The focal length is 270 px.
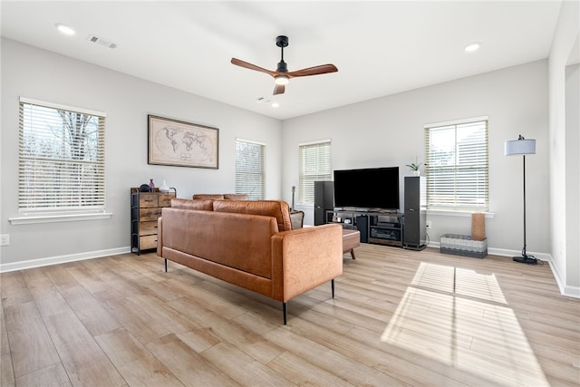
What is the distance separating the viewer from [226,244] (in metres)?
2.39

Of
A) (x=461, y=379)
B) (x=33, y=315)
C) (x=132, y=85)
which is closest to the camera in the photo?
(x=461, y=379)

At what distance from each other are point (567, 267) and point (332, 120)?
4.64 m

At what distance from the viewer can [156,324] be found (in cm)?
201

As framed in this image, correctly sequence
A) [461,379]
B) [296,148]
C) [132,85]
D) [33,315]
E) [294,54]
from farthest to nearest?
[296,148], [132,85], [294,54], [33,315], [461,379]

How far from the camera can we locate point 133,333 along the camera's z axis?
1.88 meters

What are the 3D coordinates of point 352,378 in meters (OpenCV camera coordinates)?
(0.33, 0.98, 1.41)

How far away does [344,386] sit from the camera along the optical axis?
1.35 meters

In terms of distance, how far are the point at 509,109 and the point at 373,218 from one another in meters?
2.70

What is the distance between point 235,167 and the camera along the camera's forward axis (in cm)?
600

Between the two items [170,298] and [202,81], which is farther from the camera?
[202,81]

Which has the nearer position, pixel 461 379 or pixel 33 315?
pixel 461 379

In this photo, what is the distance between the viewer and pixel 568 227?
2.52m

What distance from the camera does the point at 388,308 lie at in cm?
226

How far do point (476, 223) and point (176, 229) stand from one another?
4306mm

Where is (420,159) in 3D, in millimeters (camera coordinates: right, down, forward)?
(2381, -631, 4863)

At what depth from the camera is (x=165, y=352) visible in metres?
1.66

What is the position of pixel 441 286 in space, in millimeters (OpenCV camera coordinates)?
(1595, 981, 2791)

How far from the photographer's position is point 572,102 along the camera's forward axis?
8.23 feet

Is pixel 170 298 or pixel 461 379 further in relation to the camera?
pixel 170 298

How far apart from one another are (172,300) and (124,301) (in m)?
0.43

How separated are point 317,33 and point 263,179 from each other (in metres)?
4.00

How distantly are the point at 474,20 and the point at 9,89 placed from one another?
5.58 m
